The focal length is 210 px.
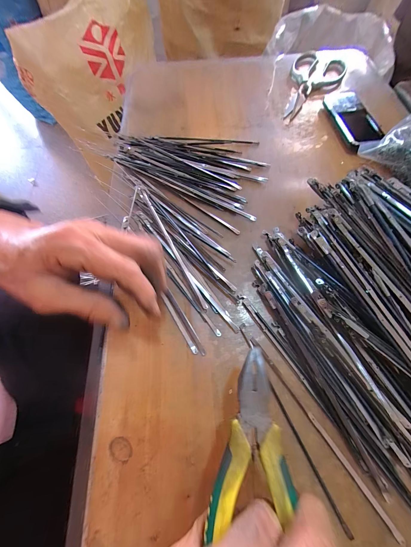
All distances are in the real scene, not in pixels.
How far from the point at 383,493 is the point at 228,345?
0.522ft

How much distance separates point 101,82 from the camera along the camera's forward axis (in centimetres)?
59.6

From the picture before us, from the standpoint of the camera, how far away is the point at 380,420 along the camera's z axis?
0.177 metres

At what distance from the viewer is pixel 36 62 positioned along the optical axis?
19.86 inches

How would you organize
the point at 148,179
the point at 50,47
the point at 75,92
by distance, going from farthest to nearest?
1. the point at 75,92
2. the point at 50,47
3. the point at 148,179

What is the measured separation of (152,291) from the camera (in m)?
0.159

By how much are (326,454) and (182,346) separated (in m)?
0.152

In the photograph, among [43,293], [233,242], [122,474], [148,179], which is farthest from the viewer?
[148,179]

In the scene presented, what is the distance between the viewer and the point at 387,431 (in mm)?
174

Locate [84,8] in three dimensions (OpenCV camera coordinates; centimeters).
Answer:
(-30.3, -66.4, 52.7)

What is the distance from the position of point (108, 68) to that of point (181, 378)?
0.827m

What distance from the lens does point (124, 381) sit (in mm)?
204

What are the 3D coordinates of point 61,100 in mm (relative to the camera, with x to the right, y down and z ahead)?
(-394, -474, 575)

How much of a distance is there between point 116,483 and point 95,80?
33.80 inches

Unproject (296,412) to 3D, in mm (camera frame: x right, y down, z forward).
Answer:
(82, 126, 189)

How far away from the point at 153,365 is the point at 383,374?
0.207 metres

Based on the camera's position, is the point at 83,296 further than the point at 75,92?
No

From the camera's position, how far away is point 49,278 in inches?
5.60

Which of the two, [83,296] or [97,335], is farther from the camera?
[97,335]

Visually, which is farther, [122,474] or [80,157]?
[80,157]

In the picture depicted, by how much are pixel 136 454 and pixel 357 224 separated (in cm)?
29.5

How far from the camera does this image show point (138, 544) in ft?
0.521

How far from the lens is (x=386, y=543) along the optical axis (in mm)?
155
